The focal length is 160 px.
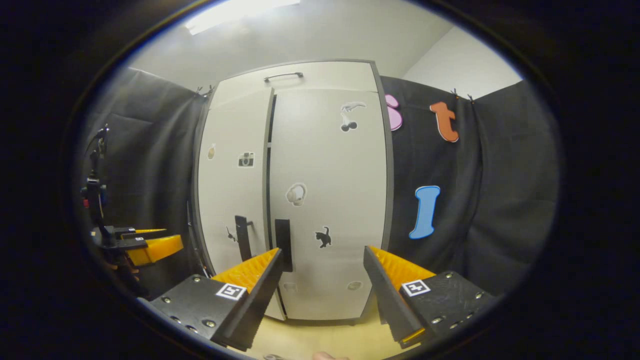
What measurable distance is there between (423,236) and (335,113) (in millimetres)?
752

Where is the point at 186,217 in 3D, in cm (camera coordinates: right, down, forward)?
(-71.3, 20.9, 61.1)

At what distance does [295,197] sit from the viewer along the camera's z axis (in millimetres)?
325

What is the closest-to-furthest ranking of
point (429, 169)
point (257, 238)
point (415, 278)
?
point (415, 278), point (257, 238), point (429, 169)

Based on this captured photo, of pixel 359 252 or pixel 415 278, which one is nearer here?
pixel 415 278

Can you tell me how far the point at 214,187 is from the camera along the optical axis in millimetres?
323

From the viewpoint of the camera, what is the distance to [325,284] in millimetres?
322

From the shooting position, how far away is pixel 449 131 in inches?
22.33

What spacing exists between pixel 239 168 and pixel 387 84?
0.833 m

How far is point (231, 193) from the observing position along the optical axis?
0.312 metres

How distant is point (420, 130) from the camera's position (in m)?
0.607

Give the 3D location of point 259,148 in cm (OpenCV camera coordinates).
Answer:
(-12.3, -8.0, 30.2)

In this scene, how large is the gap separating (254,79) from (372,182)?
47.0 centimetres

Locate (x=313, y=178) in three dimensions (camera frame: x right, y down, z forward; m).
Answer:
(-0.012, -0.011, 0.324)

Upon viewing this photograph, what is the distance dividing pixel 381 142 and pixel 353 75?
234 mm

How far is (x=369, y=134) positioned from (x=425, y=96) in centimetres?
67.7

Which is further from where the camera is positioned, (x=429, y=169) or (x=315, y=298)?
(x=429, y=169)

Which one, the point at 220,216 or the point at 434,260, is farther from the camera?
the point at 434,260

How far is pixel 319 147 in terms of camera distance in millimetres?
324

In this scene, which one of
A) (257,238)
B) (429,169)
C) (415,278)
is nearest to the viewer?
(415,278)

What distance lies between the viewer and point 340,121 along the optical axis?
32.2 cm

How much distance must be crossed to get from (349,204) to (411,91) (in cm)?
78.9

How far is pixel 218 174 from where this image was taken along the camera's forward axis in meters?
0.320
